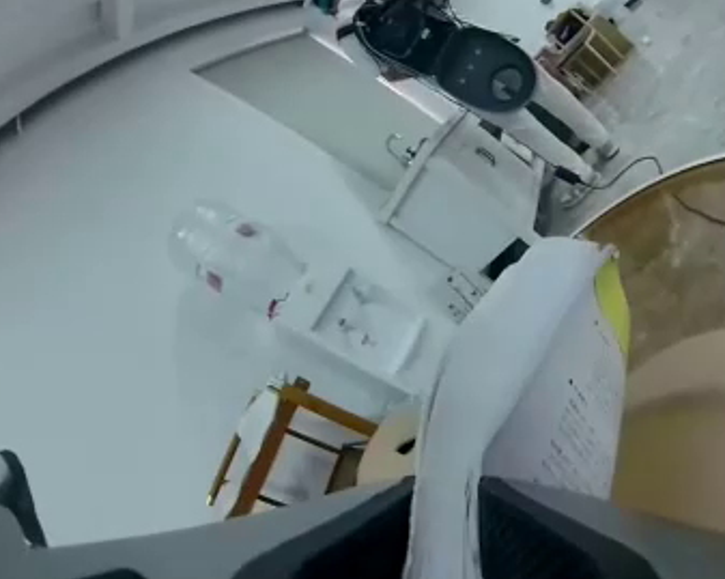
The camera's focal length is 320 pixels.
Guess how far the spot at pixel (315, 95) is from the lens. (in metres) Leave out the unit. 2.51
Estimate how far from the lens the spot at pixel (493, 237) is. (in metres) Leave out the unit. 1.54
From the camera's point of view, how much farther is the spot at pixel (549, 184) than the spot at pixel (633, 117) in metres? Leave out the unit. 0.61
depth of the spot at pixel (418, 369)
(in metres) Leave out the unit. 1.03
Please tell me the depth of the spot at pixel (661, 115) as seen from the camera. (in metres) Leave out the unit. 1.10
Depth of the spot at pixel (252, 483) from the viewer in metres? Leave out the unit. 0.44
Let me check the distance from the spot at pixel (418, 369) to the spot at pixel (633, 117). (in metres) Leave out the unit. 1.90
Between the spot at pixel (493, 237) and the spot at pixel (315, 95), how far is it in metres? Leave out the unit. 1.92
